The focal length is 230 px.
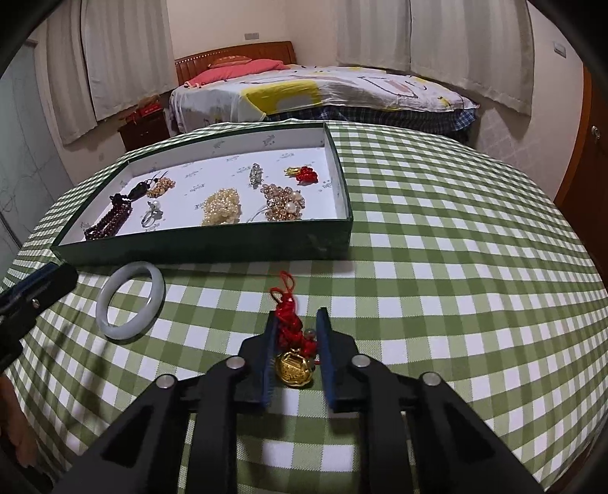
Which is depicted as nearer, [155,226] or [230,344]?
[230,344]

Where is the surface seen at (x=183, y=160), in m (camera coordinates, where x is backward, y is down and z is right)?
(-0.301, -0.153, -0.171)

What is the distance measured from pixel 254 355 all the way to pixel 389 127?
52.2 centimetres

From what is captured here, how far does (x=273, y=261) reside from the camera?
0.163m

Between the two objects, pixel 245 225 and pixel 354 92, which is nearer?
pixel 245 225

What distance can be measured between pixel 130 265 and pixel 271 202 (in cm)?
13.3

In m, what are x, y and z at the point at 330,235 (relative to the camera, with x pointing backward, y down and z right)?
(-0.143, -0.015, 0.021)

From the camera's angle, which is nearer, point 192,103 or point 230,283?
point 230,283

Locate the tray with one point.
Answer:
(205, 243)

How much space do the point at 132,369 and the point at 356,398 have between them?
13.7 centimetres

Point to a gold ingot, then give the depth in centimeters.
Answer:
(295, 367), 10.5 centimeters

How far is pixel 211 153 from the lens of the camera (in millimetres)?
298

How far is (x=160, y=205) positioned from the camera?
0.231 m

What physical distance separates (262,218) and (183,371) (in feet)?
0.438

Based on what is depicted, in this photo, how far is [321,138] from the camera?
281 millimetres

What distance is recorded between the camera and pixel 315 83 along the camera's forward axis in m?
0.503

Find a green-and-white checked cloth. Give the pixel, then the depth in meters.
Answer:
[437, 266], 0.148 meters

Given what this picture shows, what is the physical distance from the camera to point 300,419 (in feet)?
0.309

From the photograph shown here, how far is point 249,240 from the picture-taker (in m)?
0.147

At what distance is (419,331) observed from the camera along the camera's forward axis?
0.387ft
